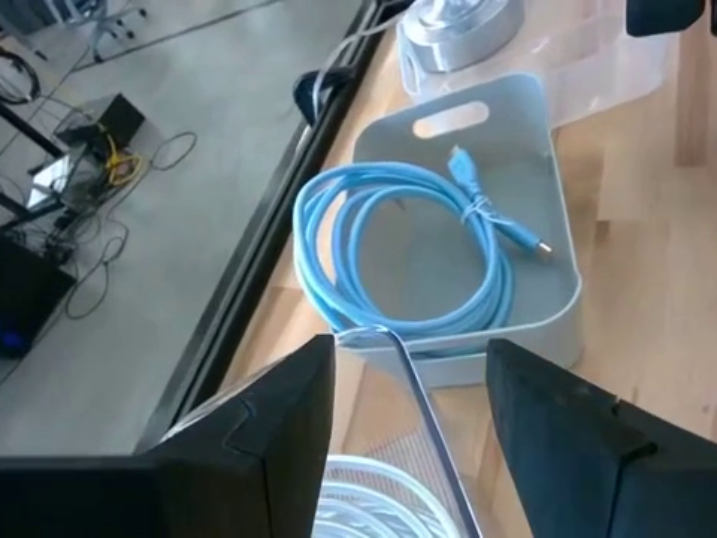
How far should the end effector advance along its axis to be level with the grey bin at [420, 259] (inches)? -> 10.2 in
If I wanted my jaws lined up with the grey bin, how far would I slide sideways (inches)? -> 1.2 in right
